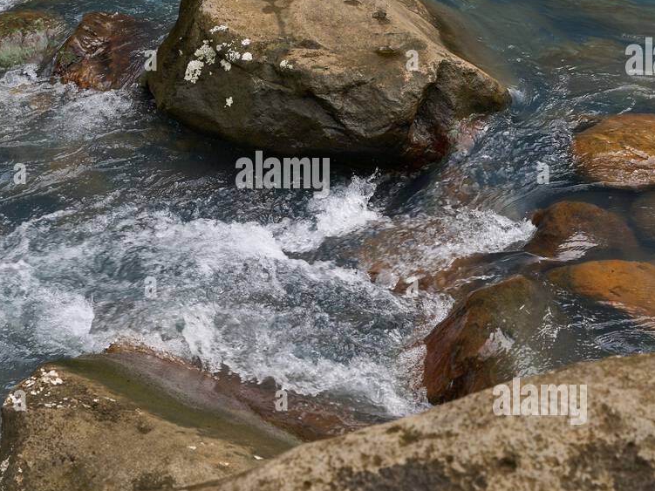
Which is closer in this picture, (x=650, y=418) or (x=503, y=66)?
(x=650, y=418)

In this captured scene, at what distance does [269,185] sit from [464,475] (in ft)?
18.9

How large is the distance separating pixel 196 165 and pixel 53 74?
2.57 meters

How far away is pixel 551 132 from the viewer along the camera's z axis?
9.31m

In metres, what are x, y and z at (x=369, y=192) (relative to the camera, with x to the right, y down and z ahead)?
(0.37, -0.47, 8.61)

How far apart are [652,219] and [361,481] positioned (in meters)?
5.56

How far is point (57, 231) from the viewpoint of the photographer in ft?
26.9

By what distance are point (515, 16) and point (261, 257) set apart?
18.0 feet

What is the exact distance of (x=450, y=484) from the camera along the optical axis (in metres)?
3.21

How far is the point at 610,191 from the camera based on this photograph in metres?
8.42

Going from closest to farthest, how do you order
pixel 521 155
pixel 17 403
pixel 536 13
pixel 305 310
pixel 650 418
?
pixel 650 418 < pixel 17 403 < pixel 305 310 < pixel 521 155 < pixel 536 13

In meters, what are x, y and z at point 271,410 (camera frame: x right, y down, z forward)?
(-0.36, 1.07, 6.30)

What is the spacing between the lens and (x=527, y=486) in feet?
10.4

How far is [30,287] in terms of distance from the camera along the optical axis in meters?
7.51

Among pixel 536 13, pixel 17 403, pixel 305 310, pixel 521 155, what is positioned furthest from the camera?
pixel 536 13

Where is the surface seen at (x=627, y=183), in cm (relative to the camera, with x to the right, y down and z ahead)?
(259, -54, 850)

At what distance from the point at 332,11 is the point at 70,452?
5.40m

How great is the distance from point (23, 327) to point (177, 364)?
1322mm

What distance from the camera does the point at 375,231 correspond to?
8106mm

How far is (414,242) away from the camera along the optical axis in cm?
793

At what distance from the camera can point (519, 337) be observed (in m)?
6.56

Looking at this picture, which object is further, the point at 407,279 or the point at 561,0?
the point at 561,0

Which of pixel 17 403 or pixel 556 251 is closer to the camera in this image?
pixel 17 403
